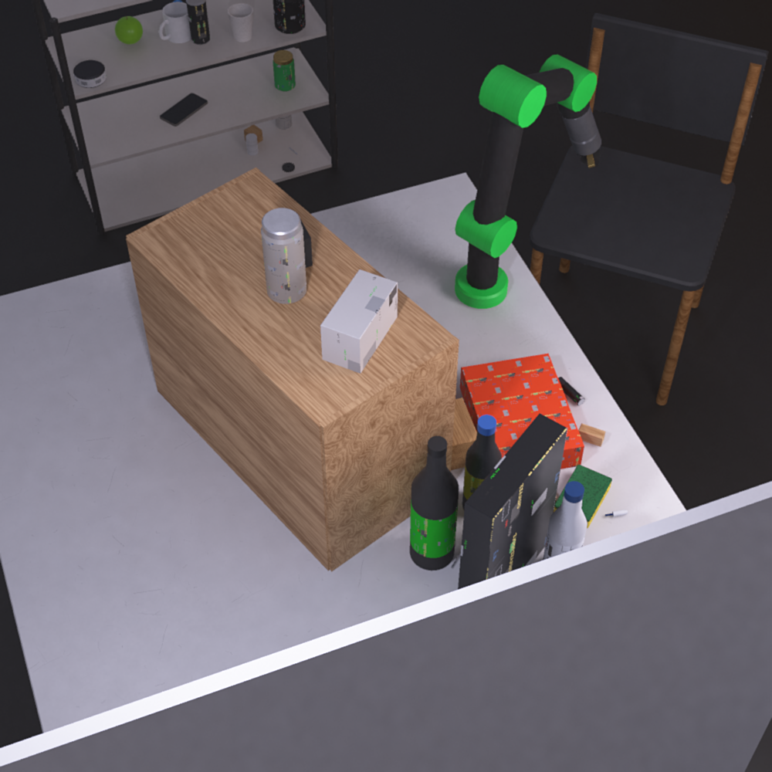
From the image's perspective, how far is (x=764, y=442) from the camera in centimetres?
342.0

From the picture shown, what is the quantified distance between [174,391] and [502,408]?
589mm

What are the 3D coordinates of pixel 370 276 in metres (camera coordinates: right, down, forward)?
(-0.023, -0.165, 2.003)

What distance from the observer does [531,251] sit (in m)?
3.871

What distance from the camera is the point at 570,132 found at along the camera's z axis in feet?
8.629

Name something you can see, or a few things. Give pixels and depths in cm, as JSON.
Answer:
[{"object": "bottle", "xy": [434, 510], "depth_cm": 208.2}]

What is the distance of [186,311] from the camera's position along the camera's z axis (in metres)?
2.116

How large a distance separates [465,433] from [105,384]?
27.21 inches

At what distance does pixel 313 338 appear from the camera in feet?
6.650

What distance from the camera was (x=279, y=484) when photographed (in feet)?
7.173

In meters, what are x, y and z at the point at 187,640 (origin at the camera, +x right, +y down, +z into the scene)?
(-0.321, 0.410, 2.133)

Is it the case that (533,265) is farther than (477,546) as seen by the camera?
Yes

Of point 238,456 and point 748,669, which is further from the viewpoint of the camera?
point 238,456

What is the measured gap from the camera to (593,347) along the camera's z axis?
3630 mm

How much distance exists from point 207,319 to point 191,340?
12.2 cm

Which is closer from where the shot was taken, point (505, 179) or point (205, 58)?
point (505, 179)

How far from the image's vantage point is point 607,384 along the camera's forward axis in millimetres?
3546

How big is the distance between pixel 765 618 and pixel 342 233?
1.238 m
